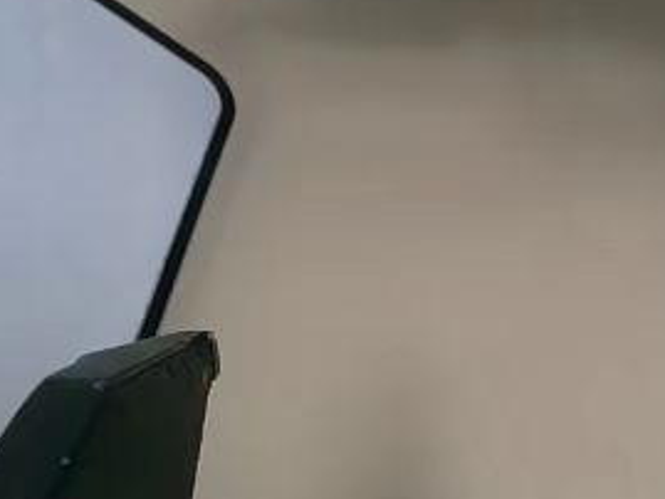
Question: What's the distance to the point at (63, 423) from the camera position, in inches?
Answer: Depth: 2.9 inches.

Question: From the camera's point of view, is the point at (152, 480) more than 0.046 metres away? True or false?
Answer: True.

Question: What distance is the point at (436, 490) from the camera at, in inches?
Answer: Looks like 8.7 inches.

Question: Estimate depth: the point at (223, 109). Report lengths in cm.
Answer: 27.5 centimetres or so.

